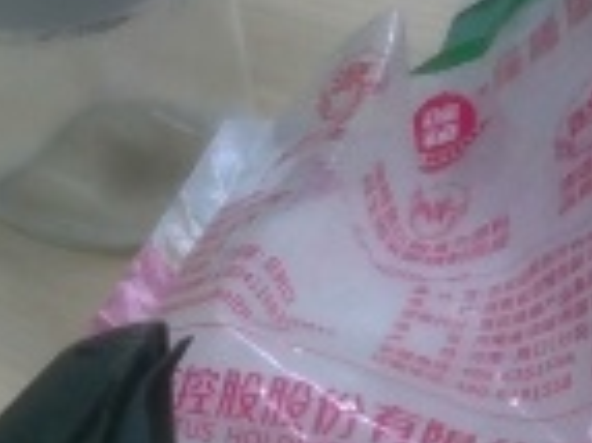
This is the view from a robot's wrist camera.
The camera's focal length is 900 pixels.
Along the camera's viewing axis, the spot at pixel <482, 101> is 18.9 centimetres out.
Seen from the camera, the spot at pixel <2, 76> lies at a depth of 22.5 centimetres.
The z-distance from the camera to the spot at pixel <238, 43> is 26.9 centimetres.
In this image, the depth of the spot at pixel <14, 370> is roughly 22.4 centimetres.
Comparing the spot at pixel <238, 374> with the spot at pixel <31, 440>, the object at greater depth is the spot at pixel <238, 374>.
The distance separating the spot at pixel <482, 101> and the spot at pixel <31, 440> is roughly 13.7 centimetres.
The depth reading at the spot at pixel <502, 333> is 15.2 centimetres.
